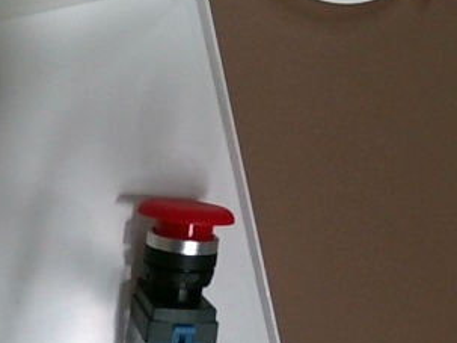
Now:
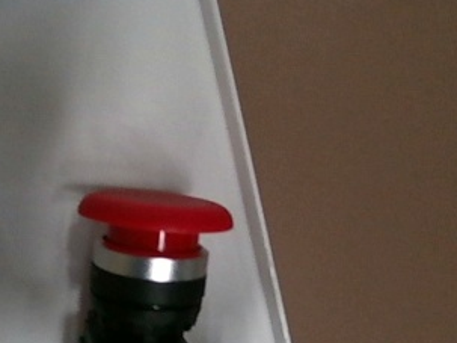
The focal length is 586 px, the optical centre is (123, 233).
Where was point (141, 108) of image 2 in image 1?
[173, 143]
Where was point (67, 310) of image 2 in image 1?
[123, 277]
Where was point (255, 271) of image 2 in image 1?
[248, 252]
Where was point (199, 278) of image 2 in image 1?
[213, 254]
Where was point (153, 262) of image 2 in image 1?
[185, 243]
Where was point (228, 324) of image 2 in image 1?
[230, 287]
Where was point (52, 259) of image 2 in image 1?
[114, 243]
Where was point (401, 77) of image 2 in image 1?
[365, 107]
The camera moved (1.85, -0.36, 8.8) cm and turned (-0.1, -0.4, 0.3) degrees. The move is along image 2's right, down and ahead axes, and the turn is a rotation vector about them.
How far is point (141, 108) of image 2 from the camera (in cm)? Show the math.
Match in image 1: (173, 143)
Lens distortion: small
Corrected for the turn = (173, 143) rotated by (0.1, 0.4, -0.3) degrees = (177, 142)
Shift in x = 177 − 141 = 36 px
Pixels from centre = 177 − 123 = 54 px
Depth = (focal length × move right − pixels from centre × move ahead) / shift = (586 × 1.85 − 54 × 8.8) / 36 = (1084.1 − 475.2) / 36 = 608.9 / 36 = 16.9 cm
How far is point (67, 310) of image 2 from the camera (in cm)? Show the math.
Match in image 1: (123, 277)
Lens distortion: small
Corrected for the turn = (123, 277) rotated by (0.1, 0.4, -0.3) degrees = (127, 276)
Shift in x = 127 − 67 = 60 px
Pixels from centre = 127 − 123 = 4 px
Depth = (focal length × move right − pixels from centre × move ahead) / shift = (586 × 1.85 − 4 × 8.8) / 60 = (1084.1 − 35.2) / 60 = 1048.9 / 60 = 17.5 cm
